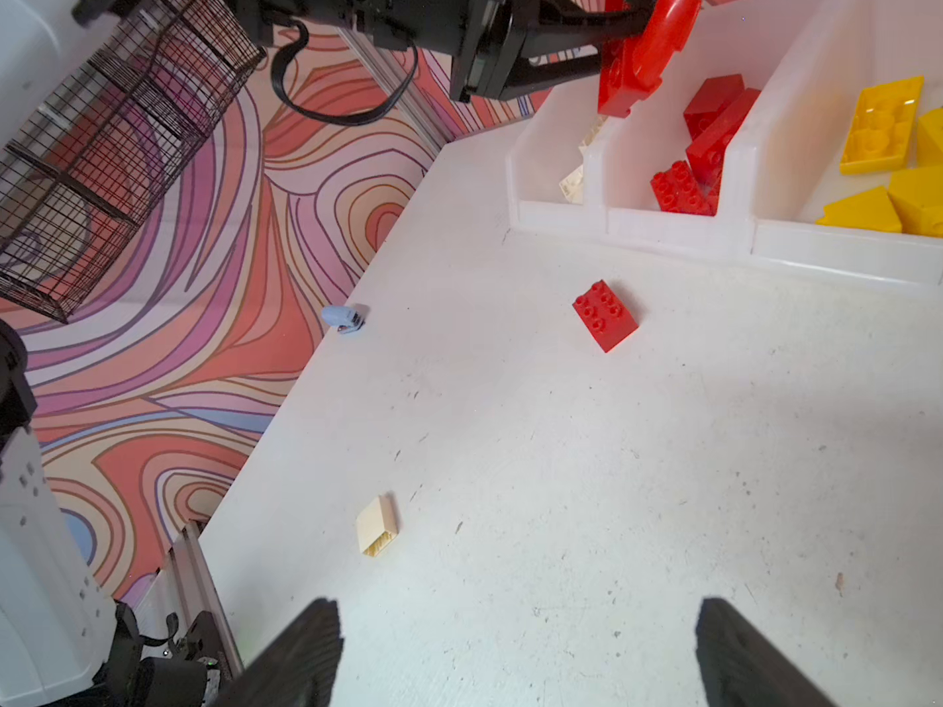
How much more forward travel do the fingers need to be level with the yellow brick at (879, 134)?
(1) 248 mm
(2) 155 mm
1
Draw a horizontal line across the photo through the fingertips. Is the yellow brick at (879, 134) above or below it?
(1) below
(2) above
2
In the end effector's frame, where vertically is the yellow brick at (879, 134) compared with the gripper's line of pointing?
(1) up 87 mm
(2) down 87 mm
1
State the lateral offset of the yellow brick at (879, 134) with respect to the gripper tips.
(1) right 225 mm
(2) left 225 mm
1
